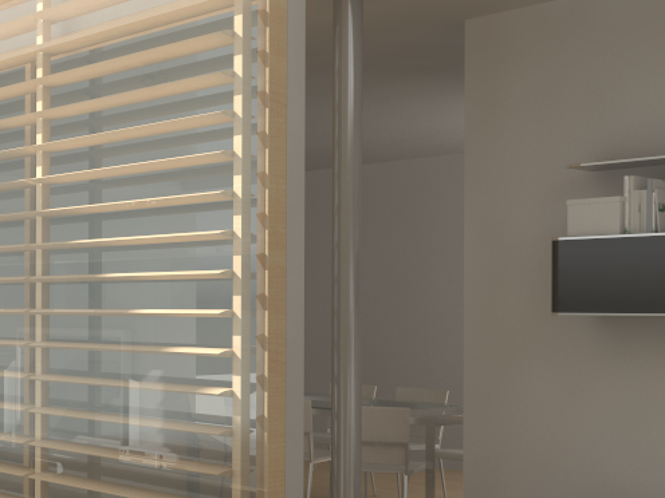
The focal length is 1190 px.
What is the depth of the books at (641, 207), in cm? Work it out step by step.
Opposite edges: (639, 176), (639, 233)
Real size ~ 22.6 cm
Size in pixels = 233 - 176 = 57 px
Distance = focal length * real size / size in pixels = 1190 * 22.6 / 57 = 471.8 cm
